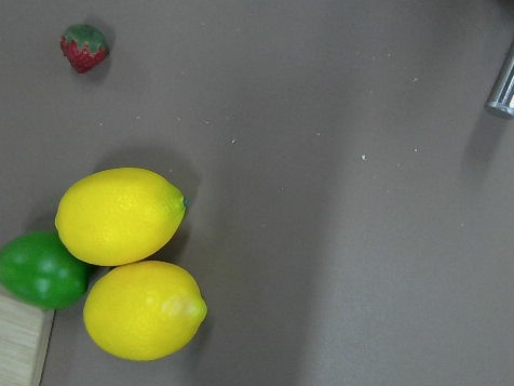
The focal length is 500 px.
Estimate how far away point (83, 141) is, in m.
0.391
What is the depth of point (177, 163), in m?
0.380
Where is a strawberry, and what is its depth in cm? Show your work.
Pixel: (82, 42)
Edge pixels: (69, 59), (98, 30)
Apparent size = √((98 − 69)² + (59 − 30)²) = 41 px
True size ≈ 3.0 cm
Depth = focal length × true size / apparent size = 500 × 3.0 / 41 = 36.6 cm
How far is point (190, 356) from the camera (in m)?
0.382
